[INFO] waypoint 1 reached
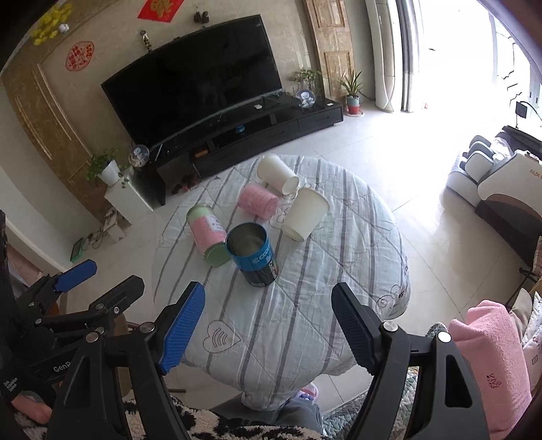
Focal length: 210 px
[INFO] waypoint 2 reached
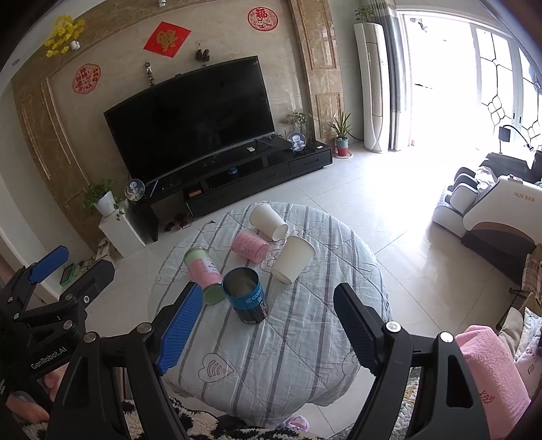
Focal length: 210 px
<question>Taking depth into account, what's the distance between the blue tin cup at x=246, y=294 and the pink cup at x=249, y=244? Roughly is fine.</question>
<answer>About 173 millimeters</answer>
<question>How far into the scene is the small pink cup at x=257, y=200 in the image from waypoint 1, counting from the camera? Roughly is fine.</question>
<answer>About 437 millimeters</answer>
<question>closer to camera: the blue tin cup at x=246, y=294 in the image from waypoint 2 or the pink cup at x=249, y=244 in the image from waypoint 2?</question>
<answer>The blue tin cup</answer>
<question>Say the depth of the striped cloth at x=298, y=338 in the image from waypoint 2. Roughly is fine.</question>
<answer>About 355 millimeters</answer>
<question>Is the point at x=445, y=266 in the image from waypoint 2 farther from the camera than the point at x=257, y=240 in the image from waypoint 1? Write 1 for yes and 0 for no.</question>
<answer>1</answer>
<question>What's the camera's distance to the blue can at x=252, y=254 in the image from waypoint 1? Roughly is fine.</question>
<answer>About 297 millimeters</answer>
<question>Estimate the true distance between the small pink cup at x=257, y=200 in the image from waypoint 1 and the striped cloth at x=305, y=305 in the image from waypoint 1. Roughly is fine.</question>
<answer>About 232 millimeters</answer>
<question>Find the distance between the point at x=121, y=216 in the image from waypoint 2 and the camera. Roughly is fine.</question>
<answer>About 1519 millimeters</answer>
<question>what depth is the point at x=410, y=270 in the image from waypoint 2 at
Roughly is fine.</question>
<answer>About 1133 millimeters</answer>
